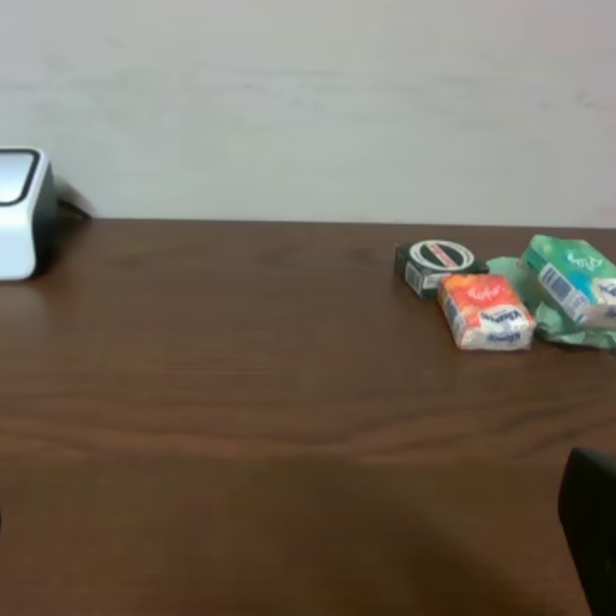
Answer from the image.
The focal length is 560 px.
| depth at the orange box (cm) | 41.0 |
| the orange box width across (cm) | 6.0 |
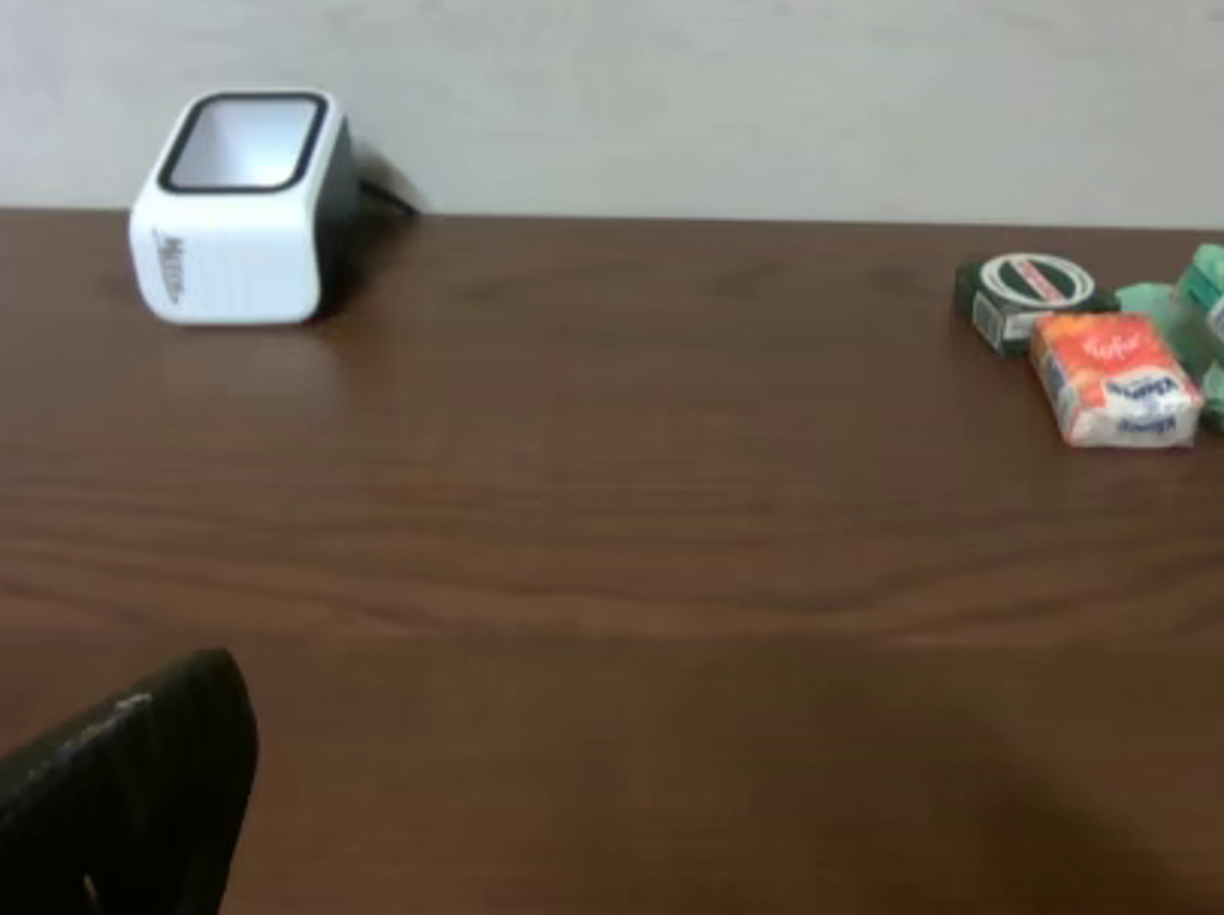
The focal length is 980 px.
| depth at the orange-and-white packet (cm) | 40.7 |
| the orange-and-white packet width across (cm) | 6.0 |
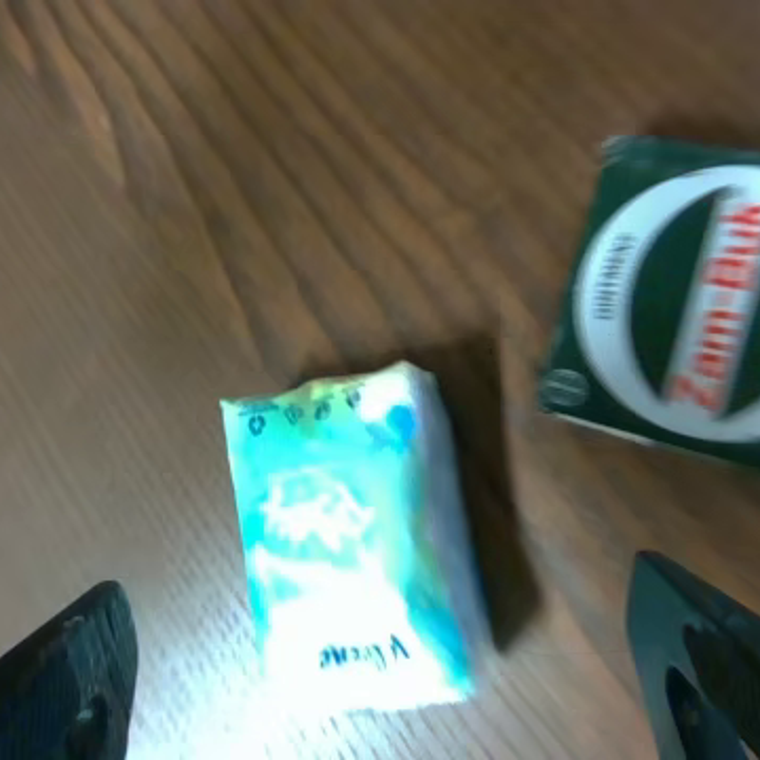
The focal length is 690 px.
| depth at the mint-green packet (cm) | 14.8 |
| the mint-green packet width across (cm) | 5.3 |
